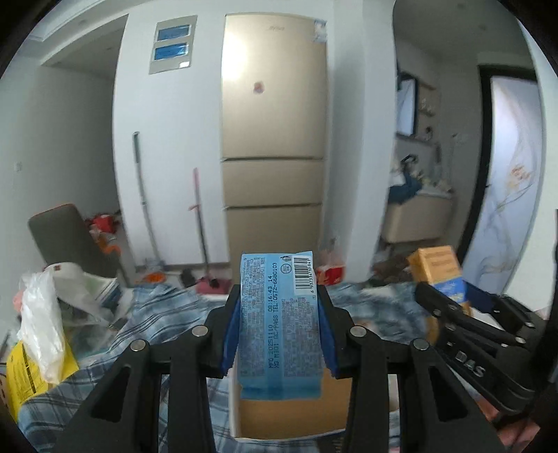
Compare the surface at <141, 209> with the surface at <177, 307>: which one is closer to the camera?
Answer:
the surface at <177, 307>
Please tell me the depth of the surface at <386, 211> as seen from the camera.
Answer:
5 feet
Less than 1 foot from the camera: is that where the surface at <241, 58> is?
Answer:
no
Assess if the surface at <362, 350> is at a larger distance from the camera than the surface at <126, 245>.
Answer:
no
